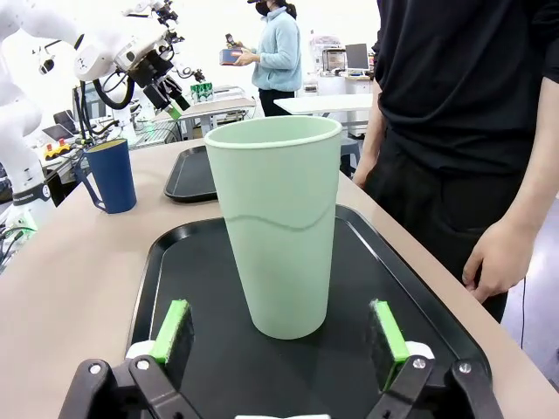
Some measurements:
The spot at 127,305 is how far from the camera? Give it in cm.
The spot at 127,305 sits about 30.0 cm away.

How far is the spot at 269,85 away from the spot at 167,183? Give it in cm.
169.2 cm or so.

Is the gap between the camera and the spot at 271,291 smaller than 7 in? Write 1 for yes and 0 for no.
0

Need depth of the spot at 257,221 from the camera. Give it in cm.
It's about 18.7 cm away.

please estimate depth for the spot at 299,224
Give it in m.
Somewhere near 0.187 m.

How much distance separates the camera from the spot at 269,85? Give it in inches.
79.8 in from the camera.

